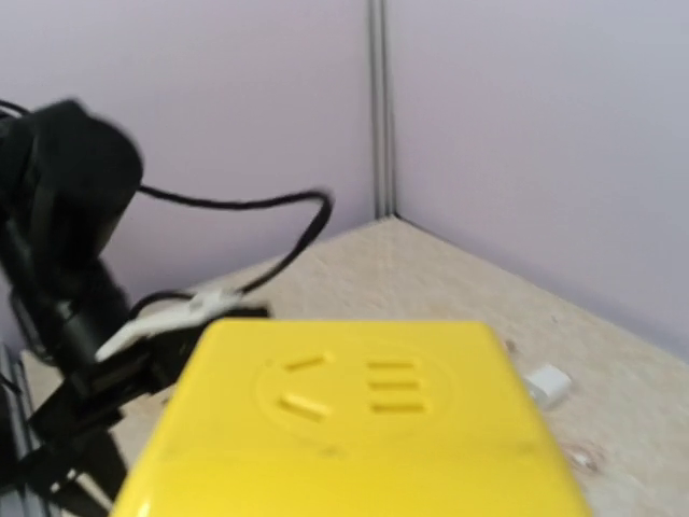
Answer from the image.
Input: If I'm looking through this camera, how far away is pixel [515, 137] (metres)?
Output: 0.798 metres
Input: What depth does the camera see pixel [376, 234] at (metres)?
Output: 1.008 metres
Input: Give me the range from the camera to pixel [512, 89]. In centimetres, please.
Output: 77.1 centimetres
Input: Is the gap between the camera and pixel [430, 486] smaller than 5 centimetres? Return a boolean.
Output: false
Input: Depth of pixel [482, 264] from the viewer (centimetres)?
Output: 88.5 centimetres
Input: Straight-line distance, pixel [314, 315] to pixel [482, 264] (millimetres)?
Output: 296 millimetres
